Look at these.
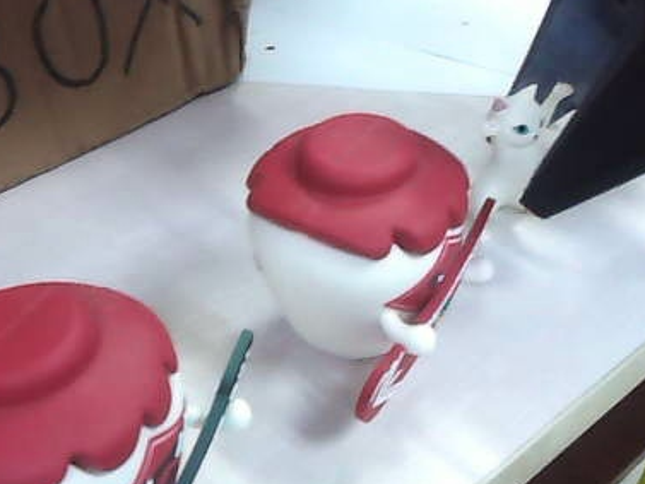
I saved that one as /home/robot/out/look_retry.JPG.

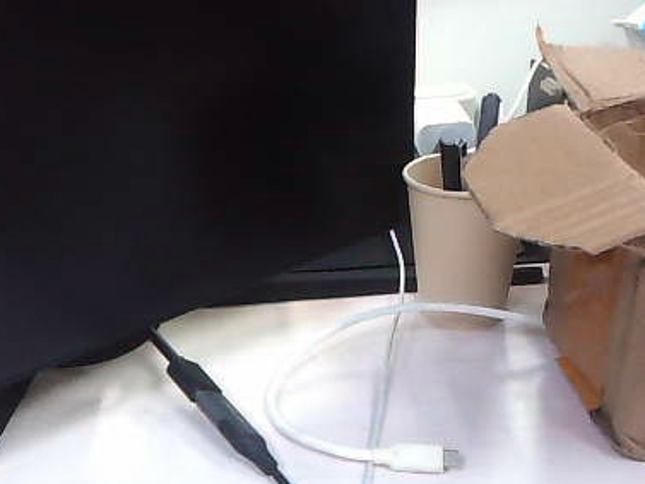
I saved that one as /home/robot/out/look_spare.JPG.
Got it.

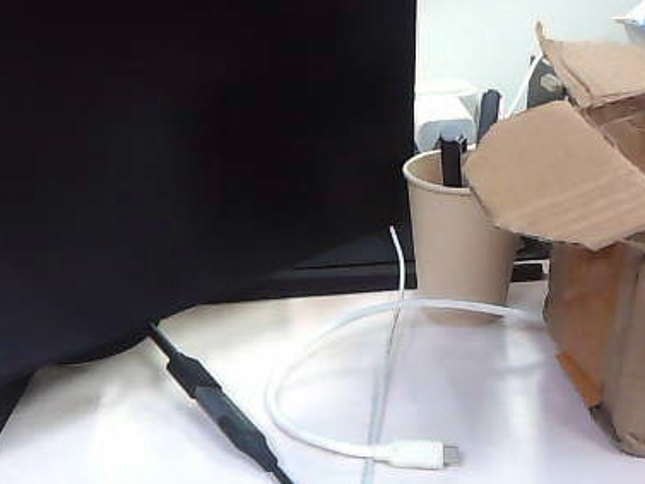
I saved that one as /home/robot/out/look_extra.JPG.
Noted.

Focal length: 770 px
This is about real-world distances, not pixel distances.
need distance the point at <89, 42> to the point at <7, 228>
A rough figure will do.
3 in
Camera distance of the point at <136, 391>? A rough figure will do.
17 in
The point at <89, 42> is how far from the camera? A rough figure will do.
13 in
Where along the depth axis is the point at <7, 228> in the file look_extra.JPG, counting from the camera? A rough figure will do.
13 in
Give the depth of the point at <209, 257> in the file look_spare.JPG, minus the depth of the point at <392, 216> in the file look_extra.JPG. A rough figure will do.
-3 in
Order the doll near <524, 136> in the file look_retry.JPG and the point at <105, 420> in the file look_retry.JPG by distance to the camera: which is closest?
The point at <105, 420> in the file look_retry.JPG
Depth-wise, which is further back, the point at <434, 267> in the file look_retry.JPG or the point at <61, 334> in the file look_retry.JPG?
The point at <434, 267> in the file look_retry.JPG
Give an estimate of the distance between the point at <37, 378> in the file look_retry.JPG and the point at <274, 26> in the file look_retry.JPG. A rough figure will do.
13 in
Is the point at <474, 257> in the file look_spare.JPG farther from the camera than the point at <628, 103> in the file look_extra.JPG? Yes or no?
Yes
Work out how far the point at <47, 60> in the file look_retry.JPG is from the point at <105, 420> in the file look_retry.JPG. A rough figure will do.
8 in
